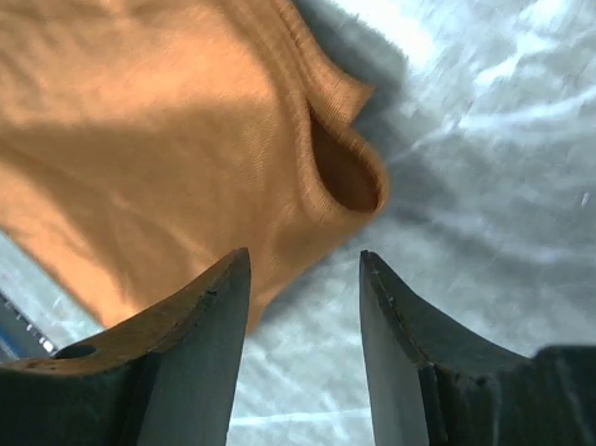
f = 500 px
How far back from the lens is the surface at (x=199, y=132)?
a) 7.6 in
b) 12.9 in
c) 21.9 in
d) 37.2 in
a

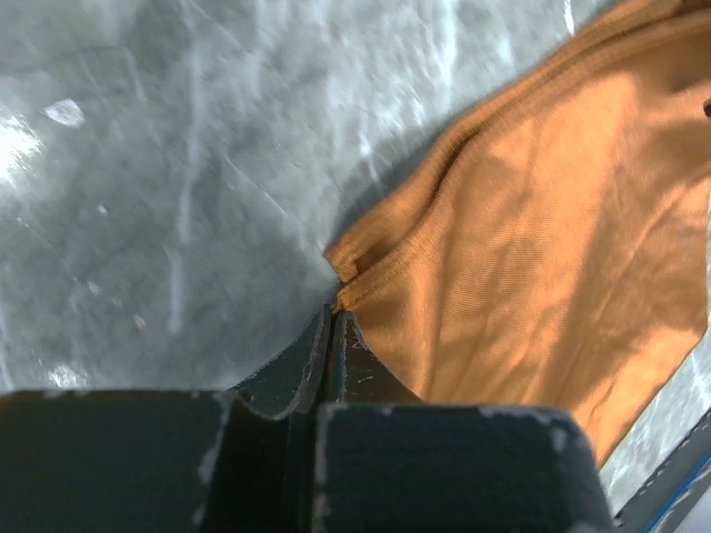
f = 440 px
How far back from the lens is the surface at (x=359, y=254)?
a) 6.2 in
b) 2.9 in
a

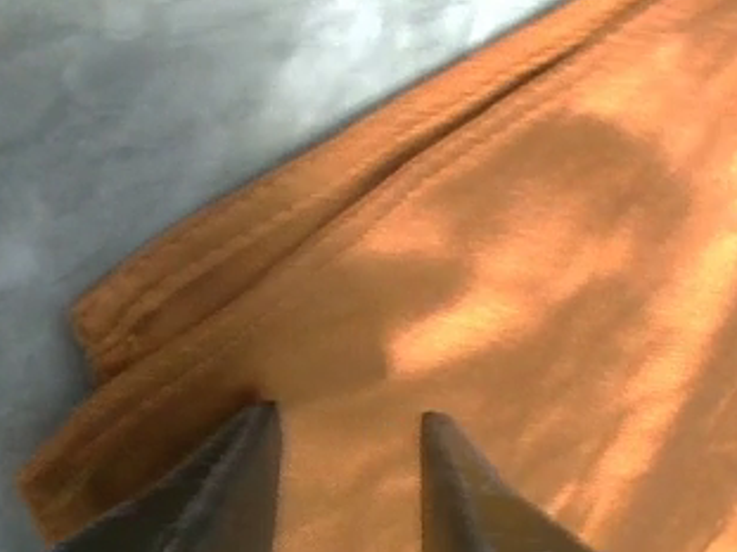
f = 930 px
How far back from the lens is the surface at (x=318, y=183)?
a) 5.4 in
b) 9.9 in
a

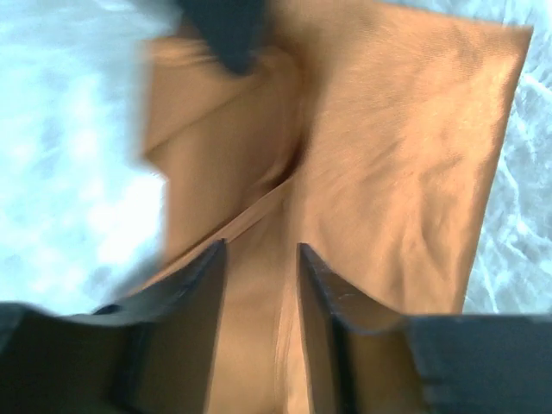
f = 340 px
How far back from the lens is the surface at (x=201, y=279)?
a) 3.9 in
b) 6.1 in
a

